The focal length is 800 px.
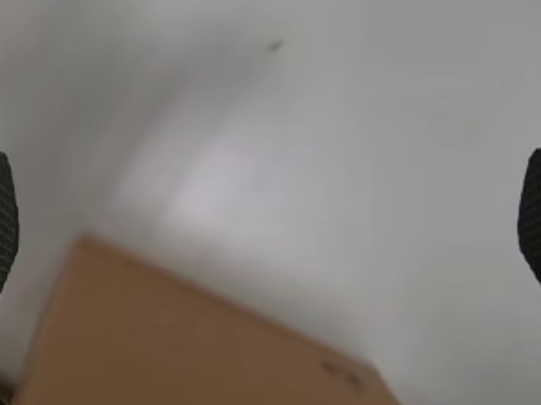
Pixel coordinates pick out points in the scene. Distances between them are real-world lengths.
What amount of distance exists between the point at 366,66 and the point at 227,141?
0.255 ft

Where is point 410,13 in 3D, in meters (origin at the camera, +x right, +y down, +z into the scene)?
(0.068, -0.093, 0.389)

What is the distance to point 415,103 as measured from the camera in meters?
0.402

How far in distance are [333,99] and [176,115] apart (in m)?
0.078

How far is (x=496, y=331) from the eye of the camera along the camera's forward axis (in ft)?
1.481

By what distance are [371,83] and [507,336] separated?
0.165m

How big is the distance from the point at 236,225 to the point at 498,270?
149 millimetres

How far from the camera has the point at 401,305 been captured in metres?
0.430

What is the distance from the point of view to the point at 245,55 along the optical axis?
1.217 feet

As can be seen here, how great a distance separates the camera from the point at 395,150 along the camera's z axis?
0.406m

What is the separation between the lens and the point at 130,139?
1.199 feet

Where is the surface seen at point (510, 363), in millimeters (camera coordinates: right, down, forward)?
(131, 88, 460)

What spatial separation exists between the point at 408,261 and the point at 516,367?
0.096 meters

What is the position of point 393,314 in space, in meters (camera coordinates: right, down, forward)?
(0.063, 0.058, 0.430)

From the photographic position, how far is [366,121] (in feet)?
1.302

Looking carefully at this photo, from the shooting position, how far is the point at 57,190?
1.187 feet

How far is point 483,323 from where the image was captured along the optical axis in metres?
0.448
